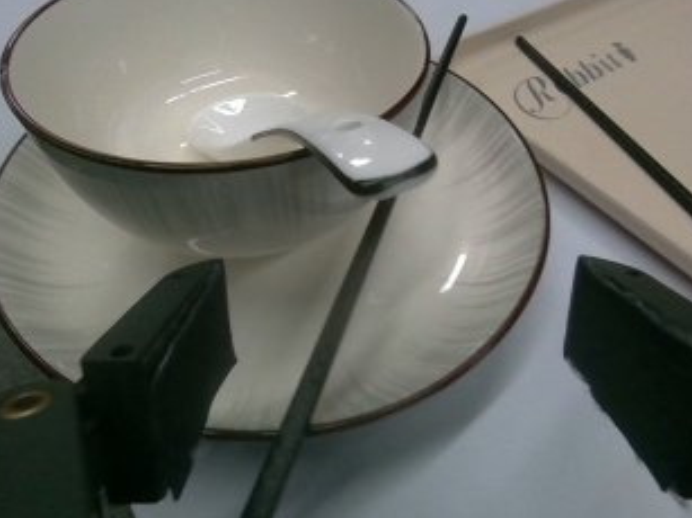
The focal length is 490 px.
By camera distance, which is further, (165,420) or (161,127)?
(161,127)

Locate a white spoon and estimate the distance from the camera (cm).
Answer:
(325, 145), 9.3 cm

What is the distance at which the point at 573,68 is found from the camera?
0.878ft

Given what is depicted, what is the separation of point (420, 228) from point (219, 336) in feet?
0.368

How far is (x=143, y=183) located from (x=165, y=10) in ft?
0.306

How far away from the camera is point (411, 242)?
182 millimetres

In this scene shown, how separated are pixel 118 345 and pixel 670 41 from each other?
1.145ft

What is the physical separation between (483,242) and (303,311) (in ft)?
0.224

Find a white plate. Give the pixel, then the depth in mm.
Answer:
(460,266), 171 mm

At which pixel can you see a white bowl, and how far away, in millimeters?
[213, 55], 178 millimeters

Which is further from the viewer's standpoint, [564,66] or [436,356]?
[564,66]

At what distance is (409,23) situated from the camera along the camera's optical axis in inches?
5.92

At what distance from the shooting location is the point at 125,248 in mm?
172

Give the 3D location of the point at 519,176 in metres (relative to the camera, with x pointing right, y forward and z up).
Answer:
(0.063, 0.176, 0.030)

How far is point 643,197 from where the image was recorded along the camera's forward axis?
0.210m

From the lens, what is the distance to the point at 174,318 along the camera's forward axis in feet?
0.247

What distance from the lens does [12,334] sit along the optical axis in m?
0.125

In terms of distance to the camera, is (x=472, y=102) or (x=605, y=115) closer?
(x=472, y=102)

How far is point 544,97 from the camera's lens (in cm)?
25.0

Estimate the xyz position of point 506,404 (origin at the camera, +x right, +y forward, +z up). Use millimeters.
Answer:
(51, 154, -46)
